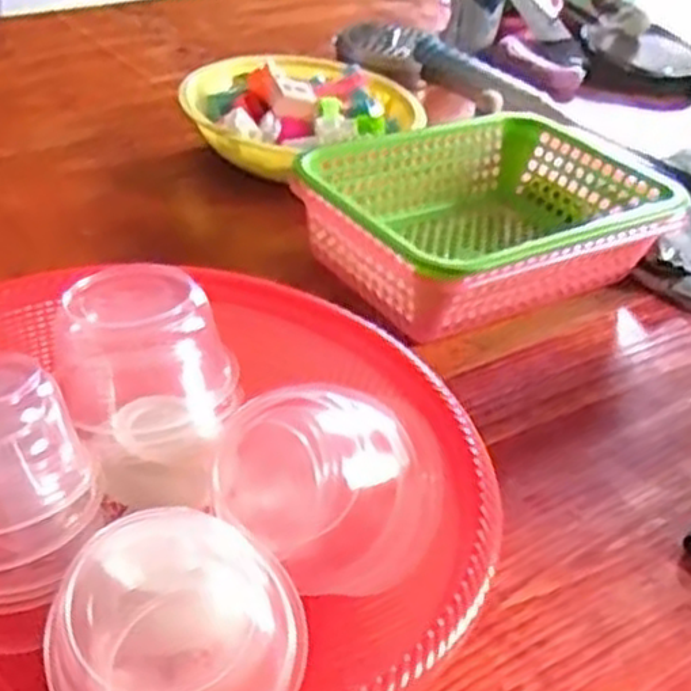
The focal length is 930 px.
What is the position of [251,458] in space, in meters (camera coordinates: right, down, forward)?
(-0.054, 0.065, 0.528)

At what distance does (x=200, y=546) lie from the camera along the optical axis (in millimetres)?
420

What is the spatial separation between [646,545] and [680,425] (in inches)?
5.65

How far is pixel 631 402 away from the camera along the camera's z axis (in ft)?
2.531

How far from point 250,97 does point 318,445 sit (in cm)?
60.2

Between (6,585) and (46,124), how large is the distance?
0.737 meters

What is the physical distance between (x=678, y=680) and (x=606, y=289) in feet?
1.418

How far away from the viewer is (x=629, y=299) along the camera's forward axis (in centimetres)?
90.1

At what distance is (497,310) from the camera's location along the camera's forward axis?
0.816m

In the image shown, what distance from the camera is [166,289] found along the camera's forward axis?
55.5 centimetres

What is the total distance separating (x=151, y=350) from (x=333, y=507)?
142 millimetres

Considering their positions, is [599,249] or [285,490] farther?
[599,249]

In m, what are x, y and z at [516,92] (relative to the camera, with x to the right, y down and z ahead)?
(0.183, -0.276, 1.111)

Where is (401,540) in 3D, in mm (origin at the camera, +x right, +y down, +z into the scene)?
(29, 106, 505)

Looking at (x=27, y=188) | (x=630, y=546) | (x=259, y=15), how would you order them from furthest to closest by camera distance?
(x=259, y=15) > (x=27, y=188) > (x=630, y=546)

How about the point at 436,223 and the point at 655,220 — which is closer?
the point at 655,220

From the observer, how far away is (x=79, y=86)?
1162 millimetres

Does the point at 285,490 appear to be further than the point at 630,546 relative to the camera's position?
No

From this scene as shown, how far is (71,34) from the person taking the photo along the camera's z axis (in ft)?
4.231

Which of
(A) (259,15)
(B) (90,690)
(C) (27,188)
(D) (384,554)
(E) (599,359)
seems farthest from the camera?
(A) (259,15)

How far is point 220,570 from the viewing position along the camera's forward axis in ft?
1.366

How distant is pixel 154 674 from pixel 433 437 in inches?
8.10

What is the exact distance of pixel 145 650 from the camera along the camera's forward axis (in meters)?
0.406
